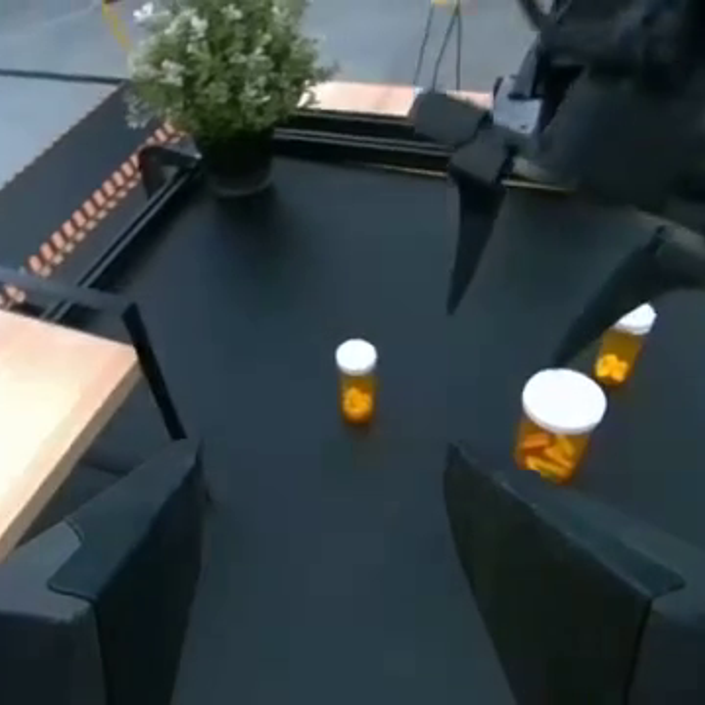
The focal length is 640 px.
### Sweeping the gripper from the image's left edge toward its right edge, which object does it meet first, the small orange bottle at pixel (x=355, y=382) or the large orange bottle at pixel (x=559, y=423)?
The small orange bottle

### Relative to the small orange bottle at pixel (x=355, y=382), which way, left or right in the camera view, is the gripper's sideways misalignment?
Left

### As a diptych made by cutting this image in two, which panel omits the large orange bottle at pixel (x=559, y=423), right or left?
Left

